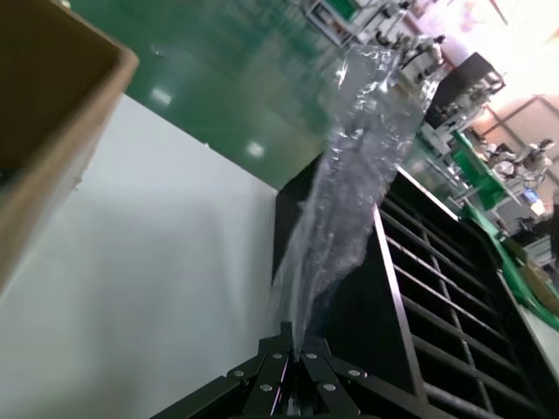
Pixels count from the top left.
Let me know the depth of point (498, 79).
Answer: That's 645.6 centimeters.
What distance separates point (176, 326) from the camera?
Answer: Around 29.2 centimeters.
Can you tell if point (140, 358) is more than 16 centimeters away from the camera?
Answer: Yes.
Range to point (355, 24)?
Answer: About 641.4 centimeters.
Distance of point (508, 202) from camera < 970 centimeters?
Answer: Yes.
